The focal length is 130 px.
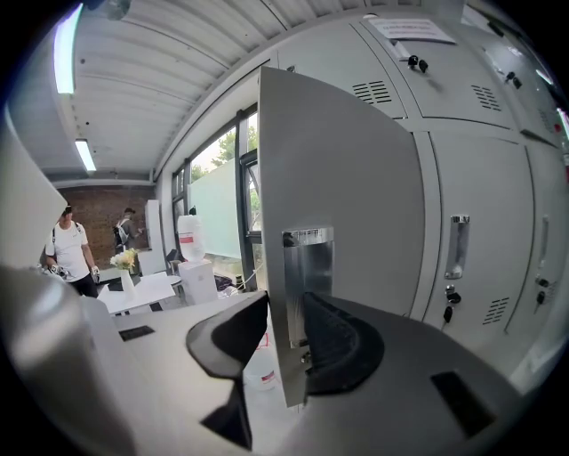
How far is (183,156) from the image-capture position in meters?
2.079

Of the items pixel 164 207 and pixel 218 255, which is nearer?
pixel 218 255

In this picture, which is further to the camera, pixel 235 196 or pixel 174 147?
pixel 174 147

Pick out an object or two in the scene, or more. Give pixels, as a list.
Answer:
- tall grey metal locker door (342, 169)

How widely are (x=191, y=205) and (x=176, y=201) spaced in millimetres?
881

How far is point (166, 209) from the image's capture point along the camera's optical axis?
259.8 cm

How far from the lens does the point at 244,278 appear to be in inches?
58.29

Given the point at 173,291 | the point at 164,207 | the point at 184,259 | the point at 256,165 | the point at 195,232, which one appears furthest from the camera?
the point at 164,207

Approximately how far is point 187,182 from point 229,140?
4.604 feet

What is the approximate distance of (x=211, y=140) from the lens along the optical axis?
173.7 centimetres

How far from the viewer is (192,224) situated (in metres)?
1.191

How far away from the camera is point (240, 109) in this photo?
127.7 cm

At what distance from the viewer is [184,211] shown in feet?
7.577

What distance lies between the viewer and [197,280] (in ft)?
3.837

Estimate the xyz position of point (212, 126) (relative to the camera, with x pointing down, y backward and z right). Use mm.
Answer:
(-1401, -1493, -1022)

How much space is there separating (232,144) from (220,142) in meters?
0.311

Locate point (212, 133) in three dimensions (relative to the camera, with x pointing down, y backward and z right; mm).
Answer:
(-1408, -1631, -1109)

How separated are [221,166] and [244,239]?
3.502 ft
